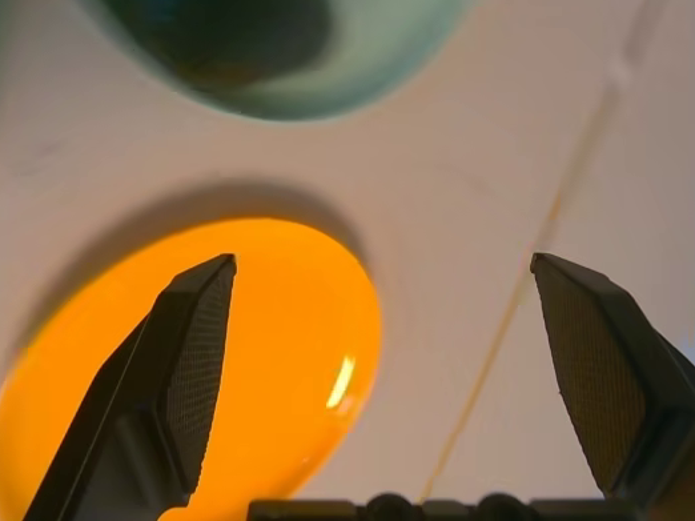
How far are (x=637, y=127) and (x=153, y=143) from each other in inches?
14.32

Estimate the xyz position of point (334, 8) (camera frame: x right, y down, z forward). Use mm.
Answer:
(-5, -107, 219)

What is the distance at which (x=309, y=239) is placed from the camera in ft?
0.862

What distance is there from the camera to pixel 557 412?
571mm

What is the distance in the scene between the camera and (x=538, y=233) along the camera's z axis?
390 millimetres

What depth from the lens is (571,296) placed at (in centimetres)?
10.8

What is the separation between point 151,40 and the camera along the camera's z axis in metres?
0.186

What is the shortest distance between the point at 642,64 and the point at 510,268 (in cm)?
17.3

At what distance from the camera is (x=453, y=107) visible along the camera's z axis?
0.287 metres

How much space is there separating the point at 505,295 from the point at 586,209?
9.6 cm

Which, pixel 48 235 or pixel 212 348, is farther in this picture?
pixel 48 235

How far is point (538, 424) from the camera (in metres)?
0.553

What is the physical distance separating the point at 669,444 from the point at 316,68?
19.6 centimetres

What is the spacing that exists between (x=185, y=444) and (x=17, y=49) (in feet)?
0.485

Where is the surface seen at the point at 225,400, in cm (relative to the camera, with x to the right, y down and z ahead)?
(-6.6, 7.5, 28.4)

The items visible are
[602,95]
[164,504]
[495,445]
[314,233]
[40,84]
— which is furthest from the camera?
[495,445]

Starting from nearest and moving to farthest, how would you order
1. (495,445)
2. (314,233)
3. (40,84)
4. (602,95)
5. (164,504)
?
(164,504) → (40,84) → (314,233) → (602,95) → (495,445)

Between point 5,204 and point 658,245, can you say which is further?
point 658,245

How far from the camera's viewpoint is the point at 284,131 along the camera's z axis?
0.771 feet

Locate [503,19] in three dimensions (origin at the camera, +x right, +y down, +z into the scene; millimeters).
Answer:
(84, -130, 277)

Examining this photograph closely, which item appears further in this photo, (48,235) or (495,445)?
(495,445)

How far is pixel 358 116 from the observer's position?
254 mm

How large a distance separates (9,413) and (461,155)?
0.260 m
